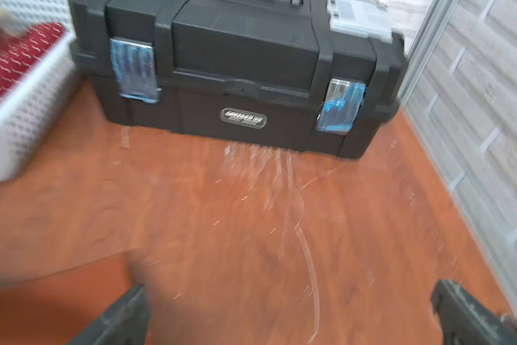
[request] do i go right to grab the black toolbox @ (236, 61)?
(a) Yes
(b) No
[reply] (b) No
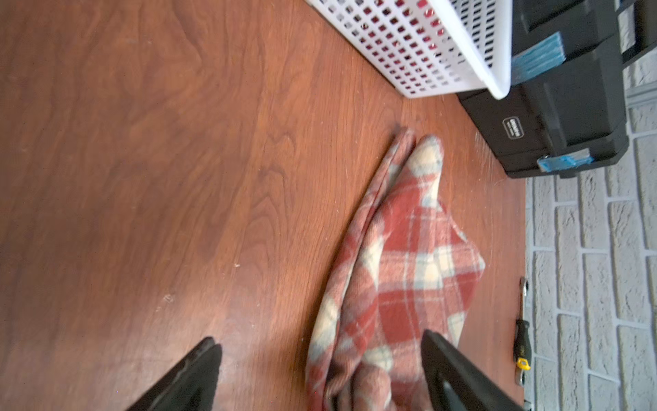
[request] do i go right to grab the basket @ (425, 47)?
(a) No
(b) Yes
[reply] (b) Yes
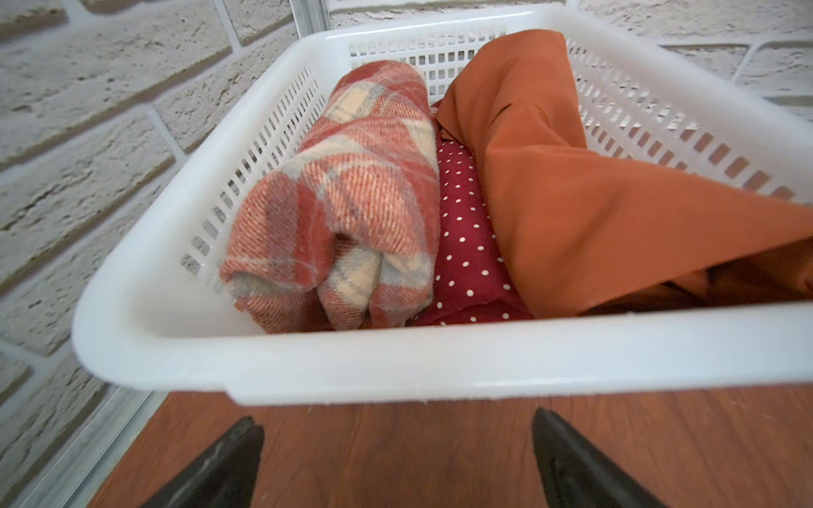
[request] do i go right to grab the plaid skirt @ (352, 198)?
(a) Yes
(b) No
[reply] (b) No
